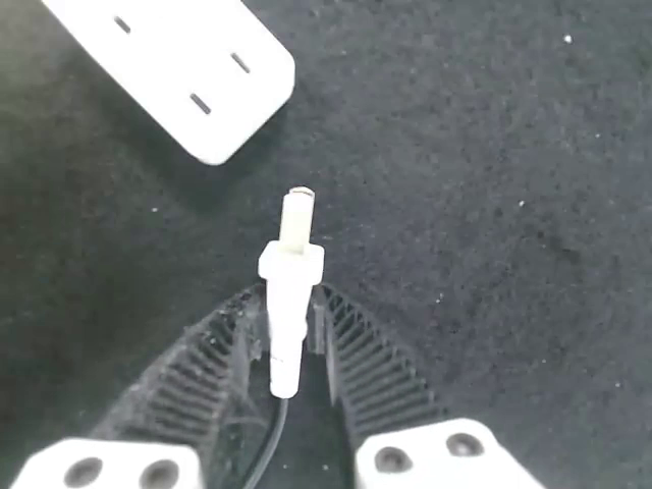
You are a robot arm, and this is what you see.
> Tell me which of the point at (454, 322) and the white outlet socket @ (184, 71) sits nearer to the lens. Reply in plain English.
Between the point at (454, 322) and the white outlet socket @ (184, 71), the one that comes first in depth is the white outlet socket @ (184, 71).
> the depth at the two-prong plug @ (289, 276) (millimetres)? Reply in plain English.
The image puts the two-prong plug @ (289, 276) at a depth of 106 millimetres.
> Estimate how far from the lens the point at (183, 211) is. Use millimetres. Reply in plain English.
The depth of the point at (183, 211) is 119 millimetres.
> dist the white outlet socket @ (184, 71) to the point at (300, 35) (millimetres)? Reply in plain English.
The white outlet socket @ (184, 71) and the point at (300, 35) sit about 36 millimetres from each other.
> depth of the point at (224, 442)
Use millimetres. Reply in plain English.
The depth of the point at (224, 442) is 80 millimetres.
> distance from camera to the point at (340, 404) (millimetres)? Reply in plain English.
The camera sees the point at (340, 404) at a depth of 85 millimetres.
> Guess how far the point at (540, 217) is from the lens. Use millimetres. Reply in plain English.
Measured from the camera, the point at (540, 217) is 130 millimetres away.
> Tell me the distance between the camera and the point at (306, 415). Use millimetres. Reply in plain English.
Relative to the camera, the point at (306, 415) sits at a depth of 130 millimetres.
